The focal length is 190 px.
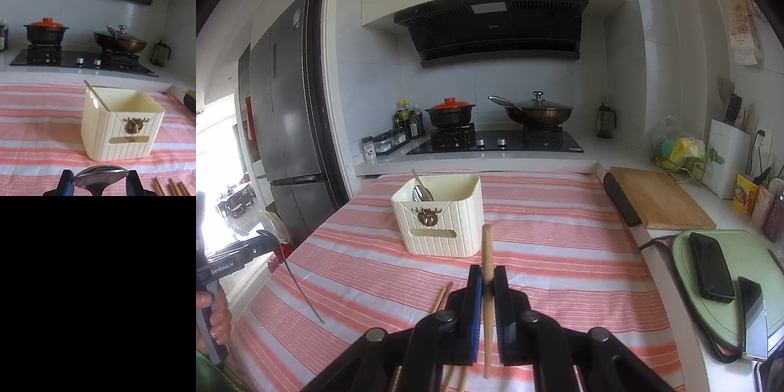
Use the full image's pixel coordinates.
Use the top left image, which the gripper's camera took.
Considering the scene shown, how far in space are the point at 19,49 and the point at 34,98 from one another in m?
0.664

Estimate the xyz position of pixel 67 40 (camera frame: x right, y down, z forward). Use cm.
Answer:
(-20.7, -40.9, 126.5)

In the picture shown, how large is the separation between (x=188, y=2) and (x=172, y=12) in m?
0.187

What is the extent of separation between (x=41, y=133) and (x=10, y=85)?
358 millimetres

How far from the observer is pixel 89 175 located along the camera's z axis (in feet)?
0.382

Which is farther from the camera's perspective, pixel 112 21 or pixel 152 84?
pixel 112 21

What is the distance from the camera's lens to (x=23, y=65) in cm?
79.9

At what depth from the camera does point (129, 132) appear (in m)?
0.378

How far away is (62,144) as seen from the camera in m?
0.426

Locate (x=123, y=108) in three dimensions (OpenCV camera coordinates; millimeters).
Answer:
(66, 27, 488)

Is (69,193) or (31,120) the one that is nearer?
(69,193)

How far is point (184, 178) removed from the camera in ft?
1.233

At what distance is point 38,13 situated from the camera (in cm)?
113.8

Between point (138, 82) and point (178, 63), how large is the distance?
1.687 ft

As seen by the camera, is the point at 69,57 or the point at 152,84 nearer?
the point at 152,84

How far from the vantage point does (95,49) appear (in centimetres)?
132.4

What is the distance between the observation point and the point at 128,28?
1318mm
